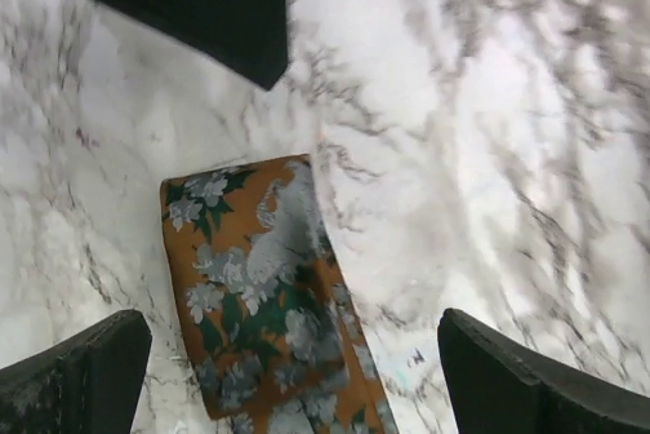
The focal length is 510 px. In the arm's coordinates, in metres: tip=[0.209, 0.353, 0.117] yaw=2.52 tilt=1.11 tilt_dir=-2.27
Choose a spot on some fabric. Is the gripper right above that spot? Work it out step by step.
Fabric: at (256, 271)
Spot straight below the gripper: (277, 335)
Offset right in the picture: about -0.008 m
Offset up in the picture: about 0.024 m
Picture right, in the arm's axes = (cos(yaw), sin(yaw)) = (cos(2.52), sin(2.52)) = (-0.813, 0.582)
Picture up, in the arm's axes = (-sin(yaw), cos(yaw)) = (-0.582, -0.813)
Move = offset right * picture right + offset up * picture up = -0.008 * (-0.813, 0.582) + 0.024 * (-0.582, -0.813) = (-0.007, -0.024) m
New position = tip + move = (0.209, 0.353) + (-0.007, -0.024) = (0.202, 0.329) m
Distance to move = sqrt((-0.007)^2 + (-0.024)^2) = 0.025 m
Lined up (within 0.02 m)? 0.025 >= 0.02, so no
